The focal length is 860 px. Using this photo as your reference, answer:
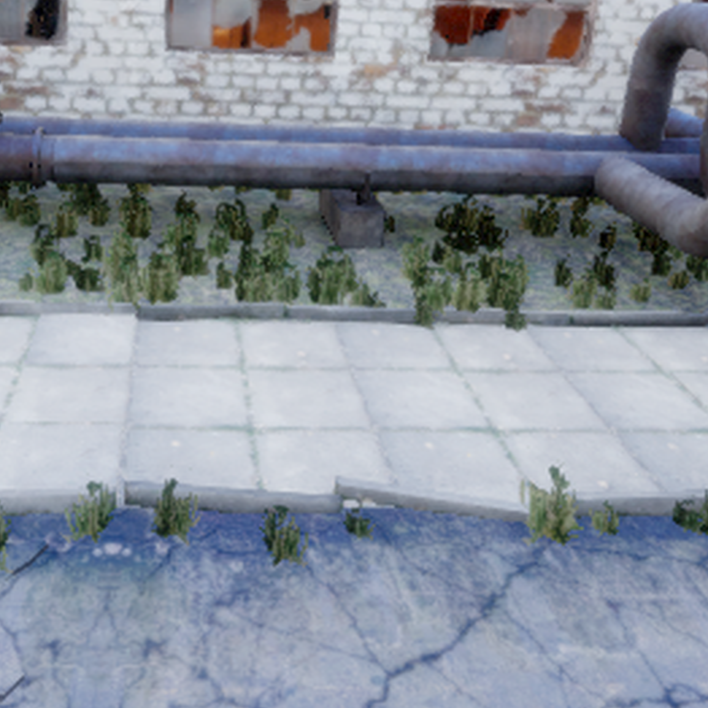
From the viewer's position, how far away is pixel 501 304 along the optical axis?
9.59 meters

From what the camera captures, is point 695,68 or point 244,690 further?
point 695,68

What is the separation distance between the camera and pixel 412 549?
6.10 m

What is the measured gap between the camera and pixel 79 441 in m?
6.59

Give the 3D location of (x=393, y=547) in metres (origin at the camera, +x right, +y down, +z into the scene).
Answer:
(0.21, 1.20, 6.10)

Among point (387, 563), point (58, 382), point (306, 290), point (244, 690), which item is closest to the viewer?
point (244, 690)

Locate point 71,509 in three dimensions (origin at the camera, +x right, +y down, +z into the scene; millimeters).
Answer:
(-1938, 1016, 5933)

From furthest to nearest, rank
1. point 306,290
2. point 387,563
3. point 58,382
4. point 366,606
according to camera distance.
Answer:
point 306,290, point 58,382, point 387,563, point 366,606

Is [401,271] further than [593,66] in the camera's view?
No

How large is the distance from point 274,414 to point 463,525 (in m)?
1.81

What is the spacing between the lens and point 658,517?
6.77 metres

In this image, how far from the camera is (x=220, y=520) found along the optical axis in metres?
6.10

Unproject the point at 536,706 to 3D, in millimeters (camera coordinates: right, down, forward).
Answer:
(901, 1778, 5140)

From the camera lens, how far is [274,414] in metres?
7.35

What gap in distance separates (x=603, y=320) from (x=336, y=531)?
469 cm

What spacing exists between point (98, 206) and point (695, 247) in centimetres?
709

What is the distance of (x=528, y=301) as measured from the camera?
10.1 m

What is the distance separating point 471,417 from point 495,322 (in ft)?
6.55

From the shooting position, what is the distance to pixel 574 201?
13.3 meters

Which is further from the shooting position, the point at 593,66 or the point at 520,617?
the point at 593,66

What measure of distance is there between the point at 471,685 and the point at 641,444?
124 inches

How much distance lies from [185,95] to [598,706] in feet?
37.7

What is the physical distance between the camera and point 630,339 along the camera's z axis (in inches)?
372
